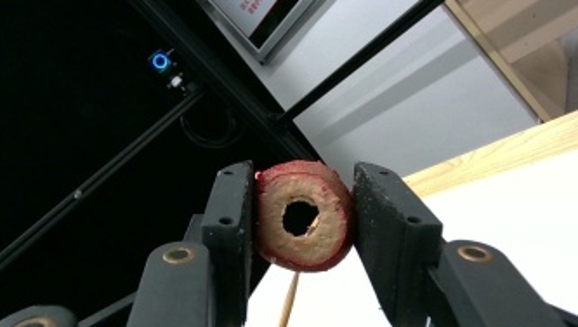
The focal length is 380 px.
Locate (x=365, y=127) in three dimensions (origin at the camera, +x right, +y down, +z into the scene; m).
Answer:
(0.355, -0.165, 1.785)

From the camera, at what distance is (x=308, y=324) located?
0.411m

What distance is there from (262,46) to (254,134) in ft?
1.402

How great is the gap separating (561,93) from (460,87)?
472mm

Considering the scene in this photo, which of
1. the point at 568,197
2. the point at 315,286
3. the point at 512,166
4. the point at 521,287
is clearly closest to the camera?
the point at 521,287

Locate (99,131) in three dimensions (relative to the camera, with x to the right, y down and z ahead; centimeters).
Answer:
(-67.2, -11.4, 130.7)

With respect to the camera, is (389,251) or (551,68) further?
(551,68)

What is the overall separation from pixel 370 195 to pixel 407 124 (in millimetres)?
1669

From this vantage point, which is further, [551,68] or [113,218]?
[551,68]

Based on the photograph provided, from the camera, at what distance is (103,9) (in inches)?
57.35

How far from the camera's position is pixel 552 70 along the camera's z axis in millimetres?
1630

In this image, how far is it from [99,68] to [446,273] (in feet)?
5.080

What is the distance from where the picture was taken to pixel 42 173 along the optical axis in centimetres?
115.5

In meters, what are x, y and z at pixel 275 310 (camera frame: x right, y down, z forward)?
(-0.019, 0.195, 0.496)

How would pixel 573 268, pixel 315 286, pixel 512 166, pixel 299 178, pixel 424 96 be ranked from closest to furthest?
pixel 299 178 < pixel 573 268 < pixel 512 166 < pixel 315 286 < pixel 424 96

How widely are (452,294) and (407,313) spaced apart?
0.016 metres

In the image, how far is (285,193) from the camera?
88 millimetres

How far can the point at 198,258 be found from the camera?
0.065 m

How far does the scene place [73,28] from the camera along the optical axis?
135.9cm

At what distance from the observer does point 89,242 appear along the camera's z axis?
3.855ft

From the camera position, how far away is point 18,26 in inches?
48.93

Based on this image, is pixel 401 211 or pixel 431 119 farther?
pixel 431 119

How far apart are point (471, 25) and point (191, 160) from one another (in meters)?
1.144
